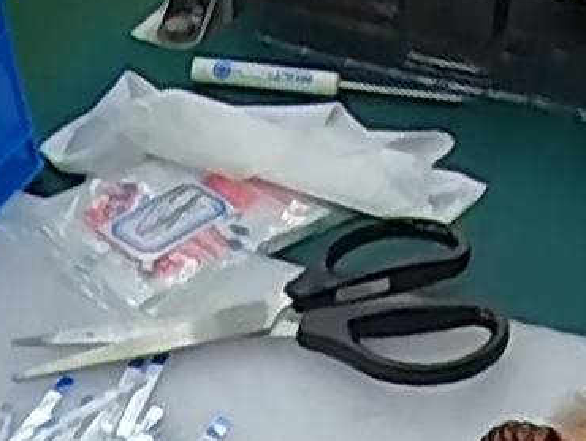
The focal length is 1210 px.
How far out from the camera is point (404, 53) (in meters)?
0.56

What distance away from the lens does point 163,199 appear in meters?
0.48

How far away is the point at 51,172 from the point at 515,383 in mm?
223

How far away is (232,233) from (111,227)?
4.7 cm

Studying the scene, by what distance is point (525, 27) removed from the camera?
0.54 metres

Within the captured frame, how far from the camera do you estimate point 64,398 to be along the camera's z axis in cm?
39.9

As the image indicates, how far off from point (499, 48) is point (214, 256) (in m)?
0.18

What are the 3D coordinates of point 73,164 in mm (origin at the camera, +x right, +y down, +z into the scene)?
(-93, -24, 509)

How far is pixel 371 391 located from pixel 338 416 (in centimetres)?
1.4

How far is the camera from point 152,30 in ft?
2.02

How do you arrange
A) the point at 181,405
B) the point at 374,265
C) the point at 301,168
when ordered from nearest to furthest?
1. the point at 181,405
2. the point at 374,265
3. the point at 301,168

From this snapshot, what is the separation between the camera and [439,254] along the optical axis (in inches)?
17.27

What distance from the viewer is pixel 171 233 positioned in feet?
1.51

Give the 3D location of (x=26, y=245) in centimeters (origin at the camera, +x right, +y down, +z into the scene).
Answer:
(-10.1, 0.9, 45.0)

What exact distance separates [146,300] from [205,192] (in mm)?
69

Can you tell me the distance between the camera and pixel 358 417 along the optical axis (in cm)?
39.6

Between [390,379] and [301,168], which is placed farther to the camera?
[301,168]

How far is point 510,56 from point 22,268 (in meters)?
0.24

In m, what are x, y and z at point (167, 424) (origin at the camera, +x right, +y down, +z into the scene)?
(-0.041, 0.066, 0.388)

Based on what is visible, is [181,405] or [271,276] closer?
[181,405]

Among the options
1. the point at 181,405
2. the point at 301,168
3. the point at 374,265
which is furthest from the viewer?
the point at 301,168

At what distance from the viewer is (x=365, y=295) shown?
428 mm

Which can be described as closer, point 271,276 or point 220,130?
point 271,276
